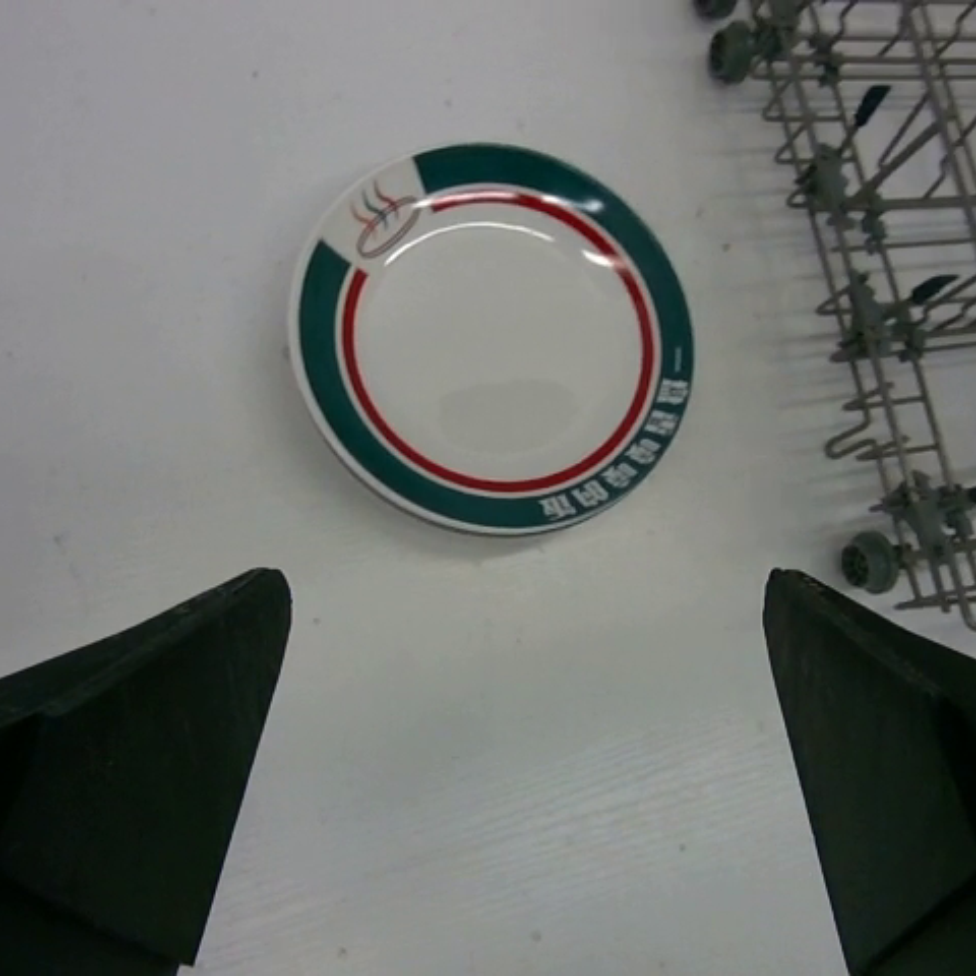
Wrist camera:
The small wheel at [871, 568] is how far from the plate at [493, 340] (inches)? 9 inches
